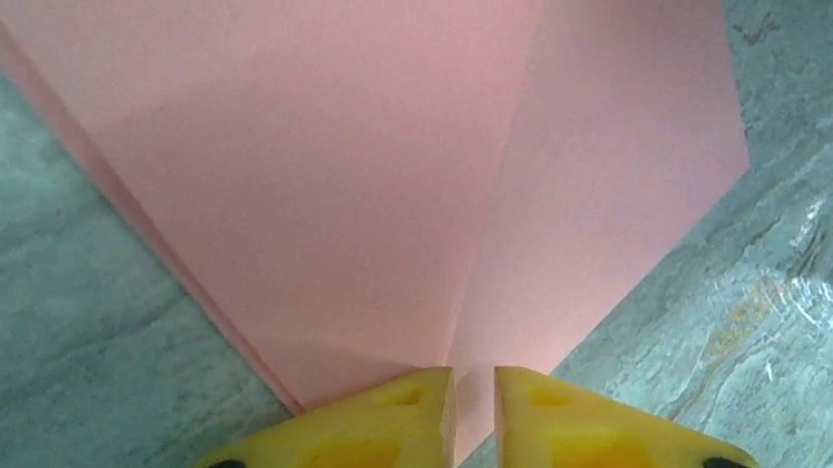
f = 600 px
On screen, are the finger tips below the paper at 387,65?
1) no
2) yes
2
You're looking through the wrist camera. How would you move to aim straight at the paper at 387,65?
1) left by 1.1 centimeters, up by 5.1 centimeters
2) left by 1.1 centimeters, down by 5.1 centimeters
1
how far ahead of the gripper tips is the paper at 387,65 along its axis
0.5 centimeters
